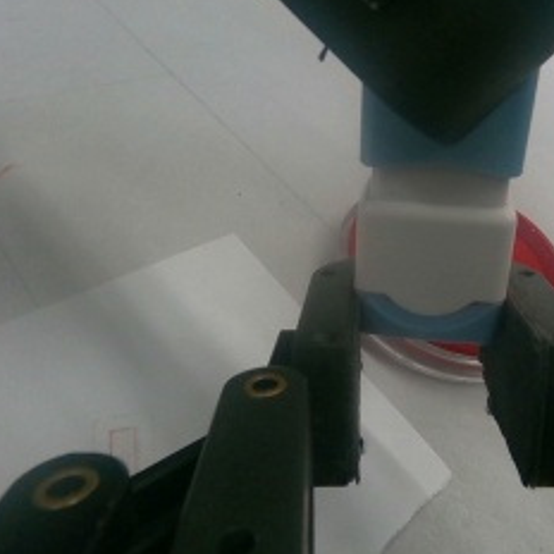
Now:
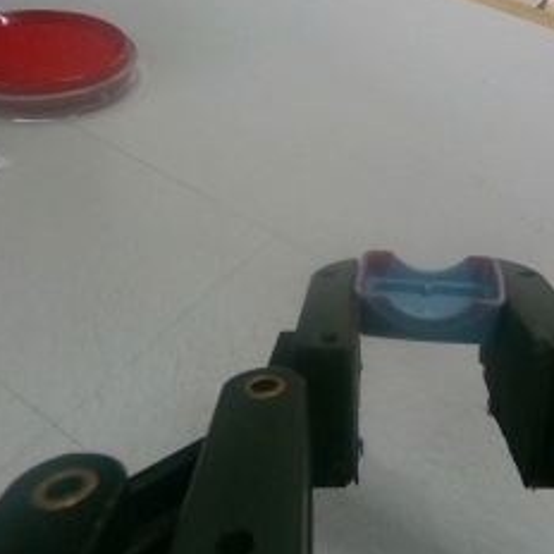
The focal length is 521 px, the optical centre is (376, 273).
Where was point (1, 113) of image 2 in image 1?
[418, 360]
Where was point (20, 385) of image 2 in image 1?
out of view
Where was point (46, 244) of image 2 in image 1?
out of view
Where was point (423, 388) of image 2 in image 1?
out of view
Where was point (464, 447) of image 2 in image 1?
out of view
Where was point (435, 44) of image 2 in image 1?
out of view
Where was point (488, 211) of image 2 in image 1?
out of view
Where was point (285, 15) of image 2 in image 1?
out of view
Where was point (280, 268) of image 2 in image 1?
out of view
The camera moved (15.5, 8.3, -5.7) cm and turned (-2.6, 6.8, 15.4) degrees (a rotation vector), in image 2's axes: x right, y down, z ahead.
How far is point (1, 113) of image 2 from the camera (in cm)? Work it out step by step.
Same point in image 1: (418, 360)
Lens distortion: small
With the camera's turn undone = (418, 360) rotated by (2.6, -6.8, -15.4) degrees = (375, 330)
Shift in x = 375 − 1 = 374 px
Pixels from centre = 375 − 376 = -1 px
Depth = (focal length × move right − pixels from centre × move ahead) ÷ shift = (521 × 15.5 − (-1) × (-5.7)) ÷ 374 = (8075.5 − 5.7) ÷ 374 = 8069.8 ÷ 374 = 21.6 cm
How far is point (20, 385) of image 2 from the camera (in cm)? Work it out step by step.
Same point in image 1: out of view, so can't triangulate
Depth ≈ 13.8 cm
